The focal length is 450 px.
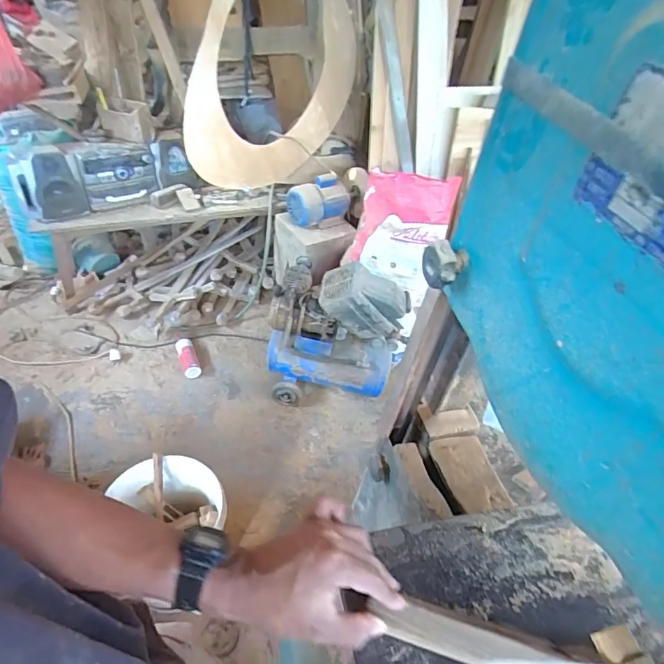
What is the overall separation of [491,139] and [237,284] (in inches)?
73.65

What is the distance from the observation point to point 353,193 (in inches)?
75.92

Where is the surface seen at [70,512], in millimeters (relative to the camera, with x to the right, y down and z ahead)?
(-204, 141, 353)

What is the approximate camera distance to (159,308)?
1947mm

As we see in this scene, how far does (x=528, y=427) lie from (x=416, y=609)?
0.189 m

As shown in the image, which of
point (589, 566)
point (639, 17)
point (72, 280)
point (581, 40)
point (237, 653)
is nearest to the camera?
point (639, 17)

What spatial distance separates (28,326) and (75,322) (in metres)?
0.179

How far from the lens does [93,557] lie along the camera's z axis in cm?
35.2

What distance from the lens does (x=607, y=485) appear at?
0.289 m

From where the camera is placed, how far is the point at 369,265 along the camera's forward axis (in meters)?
1.728

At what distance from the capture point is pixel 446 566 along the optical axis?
446mm

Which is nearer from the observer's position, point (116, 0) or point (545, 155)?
point (545, 155)

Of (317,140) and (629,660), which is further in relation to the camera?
(317,140)

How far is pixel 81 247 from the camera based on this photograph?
2.177 m

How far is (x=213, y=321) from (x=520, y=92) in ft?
5.972

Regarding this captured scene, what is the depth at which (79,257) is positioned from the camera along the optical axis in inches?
81.08

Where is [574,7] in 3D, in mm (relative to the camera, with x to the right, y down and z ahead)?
(154, -206, 287)

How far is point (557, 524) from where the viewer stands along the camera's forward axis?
0.493 metres

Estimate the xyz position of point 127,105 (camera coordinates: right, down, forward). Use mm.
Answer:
(-811, -896, 1789)

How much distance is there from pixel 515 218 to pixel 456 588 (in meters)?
0.344

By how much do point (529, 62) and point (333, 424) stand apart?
1.543m

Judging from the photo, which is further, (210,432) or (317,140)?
(317,140)

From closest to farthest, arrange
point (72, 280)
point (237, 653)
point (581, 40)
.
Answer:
point (581, 40) → point (237, 653) → point (72, 280)
